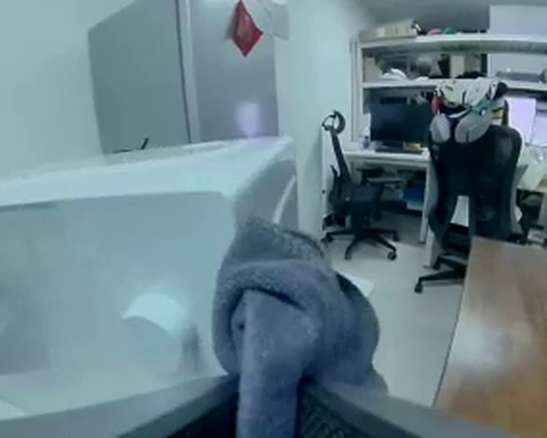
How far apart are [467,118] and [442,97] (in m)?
0.16

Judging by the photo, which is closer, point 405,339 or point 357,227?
point 405,339

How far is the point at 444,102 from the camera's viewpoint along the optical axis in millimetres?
1191

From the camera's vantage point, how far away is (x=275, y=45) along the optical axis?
5.166ft

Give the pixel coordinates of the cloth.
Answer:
[279, 321]

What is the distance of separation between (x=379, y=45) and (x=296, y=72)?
1456 millimetres

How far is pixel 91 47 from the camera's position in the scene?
0.93 metres

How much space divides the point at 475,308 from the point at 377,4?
371.7cm

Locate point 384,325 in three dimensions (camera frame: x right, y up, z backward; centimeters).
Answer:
(61.3, -58.5, -146.6)

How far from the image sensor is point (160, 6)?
0.73 m

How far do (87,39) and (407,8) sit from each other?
3.46 m

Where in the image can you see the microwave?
(91, 256)

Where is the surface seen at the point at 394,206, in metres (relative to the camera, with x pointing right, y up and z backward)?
(0.918, 0.100, -2.097)

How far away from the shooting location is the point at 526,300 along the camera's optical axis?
421 millimetres

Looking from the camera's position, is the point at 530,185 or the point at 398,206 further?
the point at 398,206

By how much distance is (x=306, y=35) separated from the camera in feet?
5.88

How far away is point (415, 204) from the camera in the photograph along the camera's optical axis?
8.994ft

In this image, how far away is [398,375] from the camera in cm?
114.2

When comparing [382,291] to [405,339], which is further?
[382,291]
